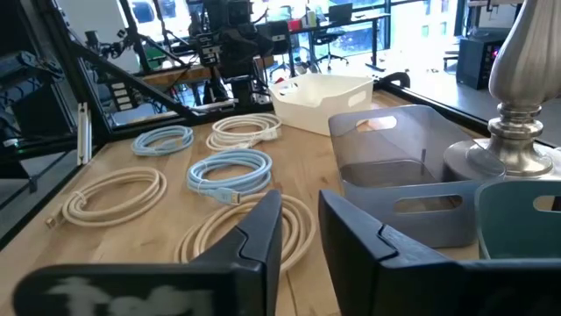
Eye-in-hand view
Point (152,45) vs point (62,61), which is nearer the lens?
Looks like point (62,61).

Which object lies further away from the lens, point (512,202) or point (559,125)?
Point (559,125) is further away.

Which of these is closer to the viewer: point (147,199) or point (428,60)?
Going with point (147,199).

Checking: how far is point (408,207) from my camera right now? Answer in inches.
10.1 in, roughly.

